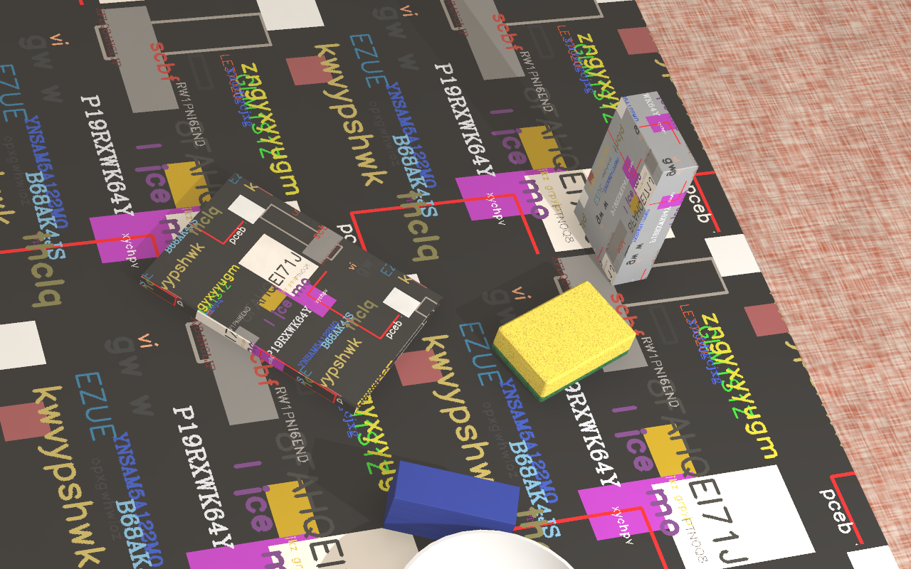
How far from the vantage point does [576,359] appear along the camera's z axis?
7.298 feet

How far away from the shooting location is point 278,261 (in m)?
2.24

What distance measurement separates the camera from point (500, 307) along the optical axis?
228.1 cm

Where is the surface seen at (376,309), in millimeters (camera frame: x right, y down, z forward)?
(-70, 23, 2232)

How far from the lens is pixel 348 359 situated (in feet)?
7.19

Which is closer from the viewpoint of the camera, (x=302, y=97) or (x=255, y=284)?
(x=255, y=284)

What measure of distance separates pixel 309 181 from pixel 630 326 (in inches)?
12.89

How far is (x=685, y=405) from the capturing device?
2.26m

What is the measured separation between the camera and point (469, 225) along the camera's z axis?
2.33m

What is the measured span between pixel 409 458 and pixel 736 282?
1.305 feet

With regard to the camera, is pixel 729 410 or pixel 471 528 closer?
pixel 471 528

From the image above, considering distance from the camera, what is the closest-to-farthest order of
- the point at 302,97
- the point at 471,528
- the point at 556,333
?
the point at 471,528
the point at 556,333
the point at 302,97

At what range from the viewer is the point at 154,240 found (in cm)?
223.9

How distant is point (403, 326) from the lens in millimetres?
2227

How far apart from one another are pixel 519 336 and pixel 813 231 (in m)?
1.16

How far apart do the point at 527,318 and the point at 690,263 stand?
8.19 inches

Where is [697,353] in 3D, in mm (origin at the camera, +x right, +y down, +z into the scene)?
(223, 64, 2300)
